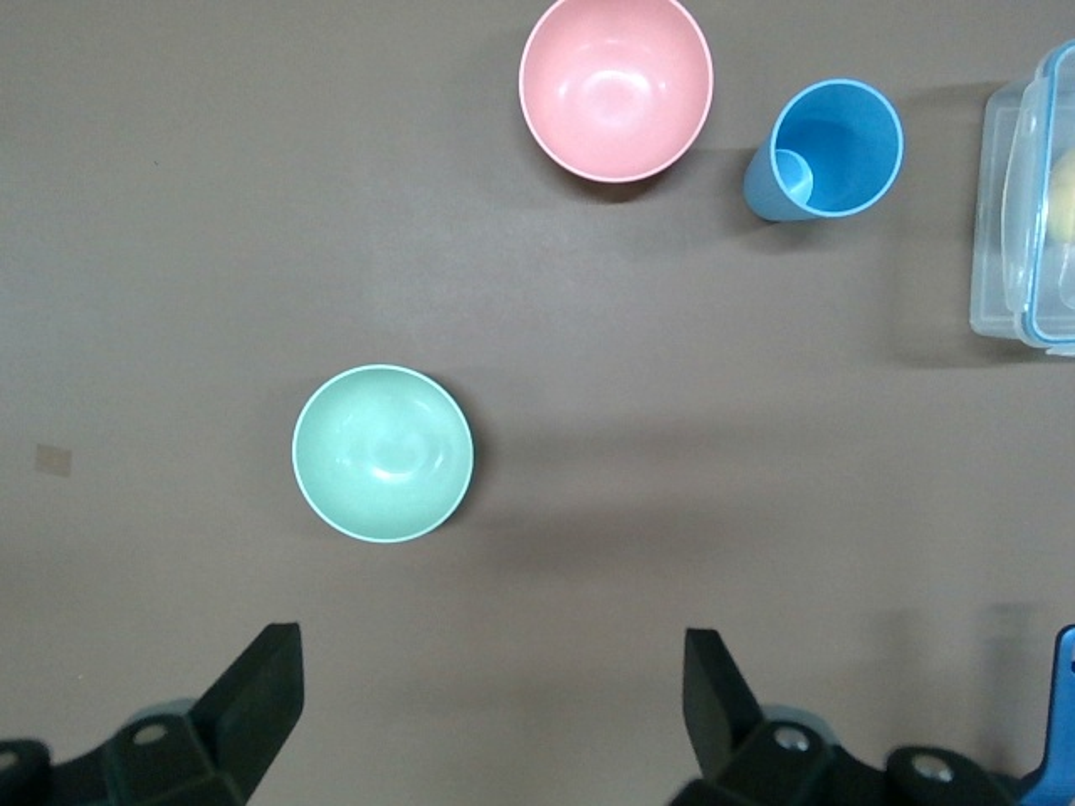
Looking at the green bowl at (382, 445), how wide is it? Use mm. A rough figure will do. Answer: 137 millimetres
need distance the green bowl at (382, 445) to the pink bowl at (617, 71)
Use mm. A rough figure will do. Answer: 344 millimetres
